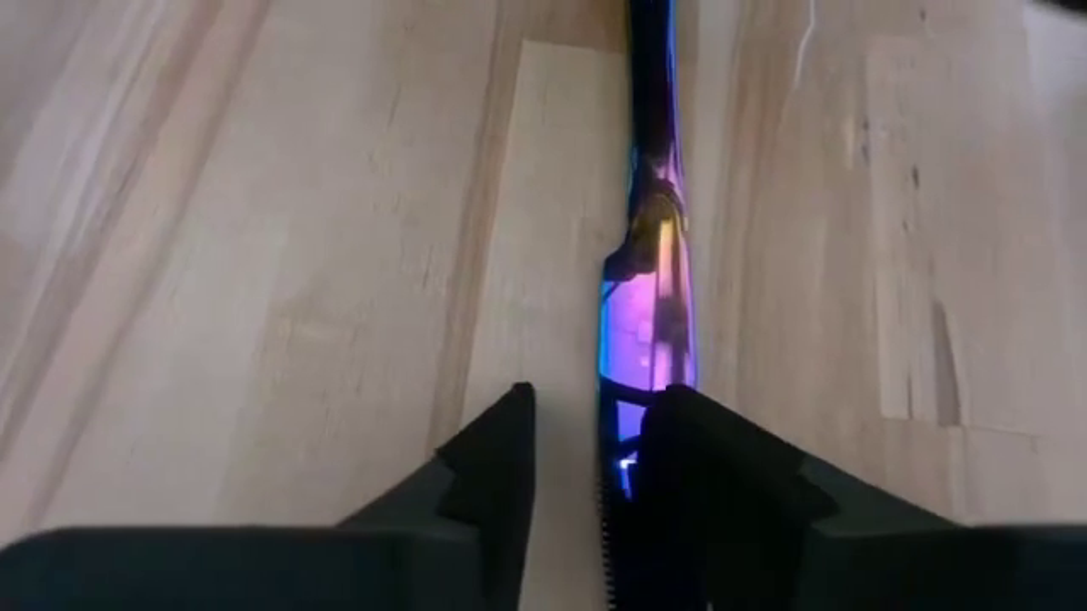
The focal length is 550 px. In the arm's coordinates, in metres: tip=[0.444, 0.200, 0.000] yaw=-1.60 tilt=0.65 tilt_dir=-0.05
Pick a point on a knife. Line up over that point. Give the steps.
Knife: at (647, 364)
Spot straight below the gripper: (597, 403)
Gap right in the image ≈ 0.011 m
Gap up in the image ≈ 0.008 m
Image right, in the arm's axes = (cos(yaw), sin(yaw)) = (cos(-1.60), sin(-1.60)) = (-0.029, -1.000)
Image up, in the arm's axes = (-sin(yaw), cos(yaw)) = (1.000, -0.029)
Move = gap right × image right + gap up × image up = 0.011 × (-0.029, -1.000) + 0.008 × (1.000, -0.029) = (0.008, -0.011) m
New position = tip + move = (0.444, 0.200) + (0.008, -0.011) = (0.452, 0.189) m
Length of the move = √(0.008² + (-0.011)²) = 0.014 m
Lined up to begin with (within 0.02 m)? 0.014 < 0.02, so yes
